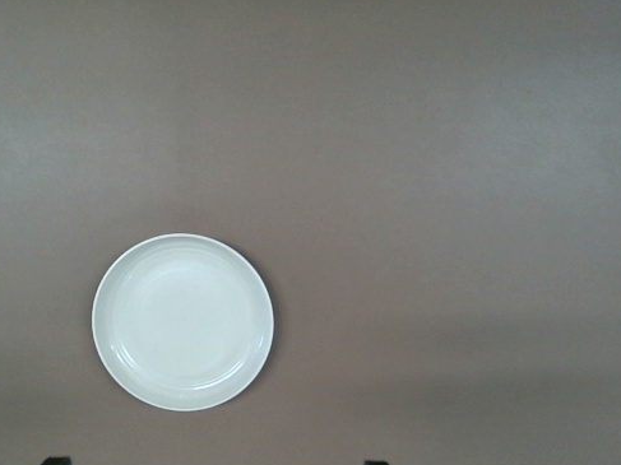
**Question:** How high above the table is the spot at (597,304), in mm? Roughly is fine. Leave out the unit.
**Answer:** 0

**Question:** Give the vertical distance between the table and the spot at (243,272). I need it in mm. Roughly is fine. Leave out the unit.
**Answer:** 17

